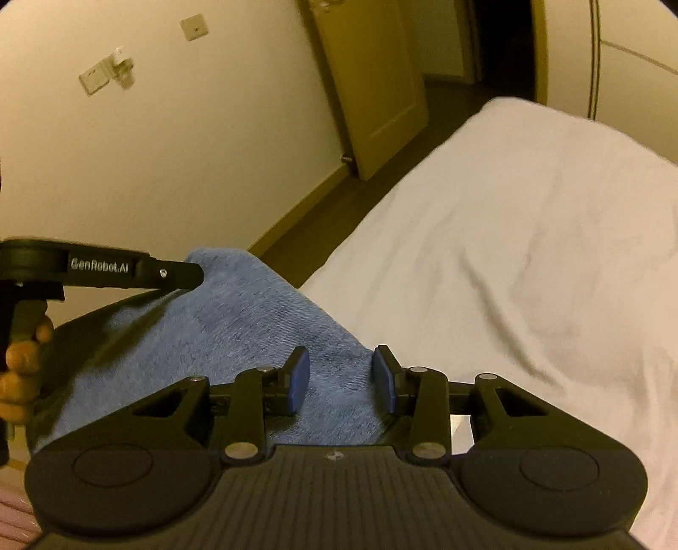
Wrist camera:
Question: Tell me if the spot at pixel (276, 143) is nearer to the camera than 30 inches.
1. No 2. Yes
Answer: 1.

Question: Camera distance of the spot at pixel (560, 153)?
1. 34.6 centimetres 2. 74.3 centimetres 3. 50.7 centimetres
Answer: 3.

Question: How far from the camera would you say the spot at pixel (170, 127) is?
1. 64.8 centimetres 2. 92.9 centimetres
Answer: 2.

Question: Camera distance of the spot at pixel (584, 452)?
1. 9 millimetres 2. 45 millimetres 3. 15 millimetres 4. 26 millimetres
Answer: 2.

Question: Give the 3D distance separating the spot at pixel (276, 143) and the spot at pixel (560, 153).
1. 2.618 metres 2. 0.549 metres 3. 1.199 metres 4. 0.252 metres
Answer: 3.

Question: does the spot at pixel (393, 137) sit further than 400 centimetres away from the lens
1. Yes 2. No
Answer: 2.

